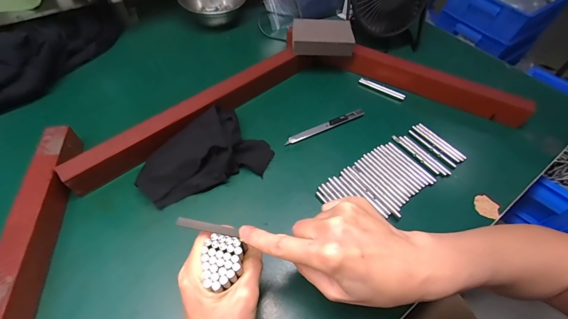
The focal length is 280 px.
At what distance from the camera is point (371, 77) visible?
1.566ft

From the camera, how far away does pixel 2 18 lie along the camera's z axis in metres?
0.521

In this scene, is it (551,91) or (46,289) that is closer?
(46,289)

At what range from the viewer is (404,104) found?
0.450 m

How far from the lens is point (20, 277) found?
248mm

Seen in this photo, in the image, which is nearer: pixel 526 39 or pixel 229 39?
pixel 229 39

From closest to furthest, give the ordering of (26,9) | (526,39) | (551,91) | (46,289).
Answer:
(46,289)
(551,91)
(26,9)
(526,39)

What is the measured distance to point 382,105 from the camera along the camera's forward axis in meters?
0.450

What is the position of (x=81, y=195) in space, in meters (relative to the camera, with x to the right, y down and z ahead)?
(-0.239, 0.043, 0.329)

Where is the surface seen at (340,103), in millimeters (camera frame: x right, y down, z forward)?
(93, -92, 454)

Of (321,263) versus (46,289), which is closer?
(321,263)

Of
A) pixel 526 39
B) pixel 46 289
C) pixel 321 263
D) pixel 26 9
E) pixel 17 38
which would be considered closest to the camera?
pixel 321 263

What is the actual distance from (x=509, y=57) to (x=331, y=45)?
122.2cm

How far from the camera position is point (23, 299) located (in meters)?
0.250

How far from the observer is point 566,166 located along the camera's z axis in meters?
0.641

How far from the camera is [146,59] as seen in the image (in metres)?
0.537

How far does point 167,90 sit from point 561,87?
93.0cm

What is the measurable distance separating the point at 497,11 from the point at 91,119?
1303mm

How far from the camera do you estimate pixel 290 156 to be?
37.9 cm

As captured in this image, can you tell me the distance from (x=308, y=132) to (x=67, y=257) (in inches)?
12.46

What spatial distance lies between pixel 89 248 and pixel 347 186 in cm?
29.7

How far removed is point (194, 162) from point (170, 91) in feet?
0.961

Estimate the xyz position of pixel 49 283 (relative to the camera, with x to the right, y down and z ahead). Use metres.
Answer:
(-0.230, 0.122, 0.273)
